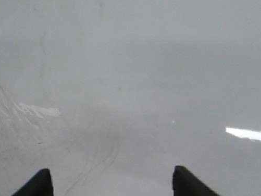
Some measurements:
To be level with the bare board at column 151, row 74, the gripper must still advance 0.121 metres.
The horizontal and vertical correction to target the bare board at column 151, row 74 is 0.036 metres to the right and 0.027 metres up.
